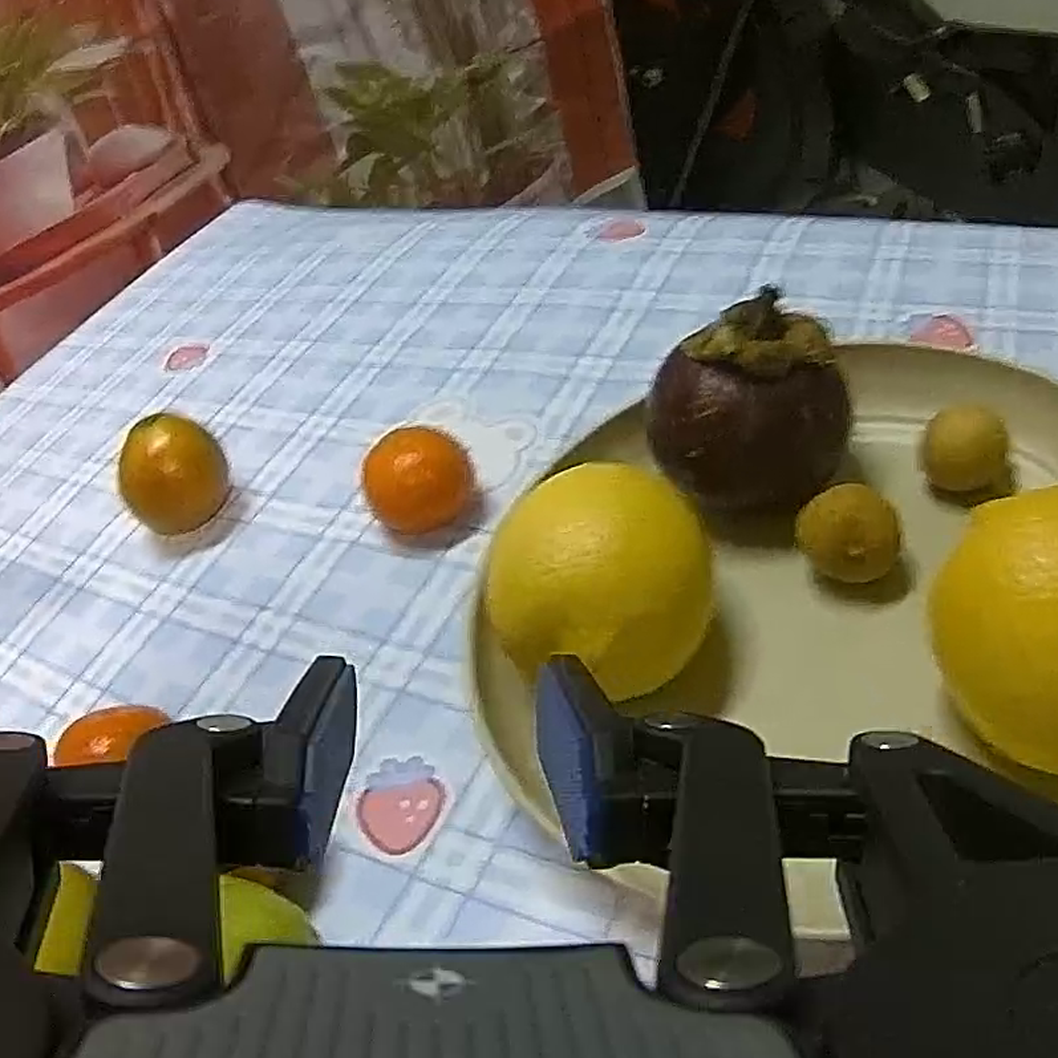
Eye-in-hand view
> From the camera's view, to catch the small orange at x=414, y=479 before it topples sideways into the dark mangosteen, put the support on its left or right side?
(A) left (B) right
(B) right
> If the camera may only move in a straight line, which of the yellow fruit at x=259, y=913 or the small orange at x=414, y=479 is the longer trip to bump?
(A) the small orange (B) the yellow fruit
(A) the small orange
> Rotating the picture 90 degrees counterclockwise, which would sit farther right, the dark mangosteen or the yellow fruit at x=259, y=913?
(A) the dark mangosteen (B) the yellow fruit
(B) the yellow fruit
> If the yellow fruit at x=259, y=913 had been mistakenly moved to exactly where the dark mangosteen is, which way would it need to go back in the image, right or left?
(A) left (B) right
(A) left
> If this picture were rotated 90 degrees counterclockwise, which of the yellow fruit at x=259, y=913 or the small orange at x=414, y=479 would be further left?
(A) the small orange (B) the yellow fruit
(A) the small orange
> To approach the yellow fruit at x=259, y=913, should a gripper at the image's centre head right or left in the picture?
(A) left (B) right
(A) left
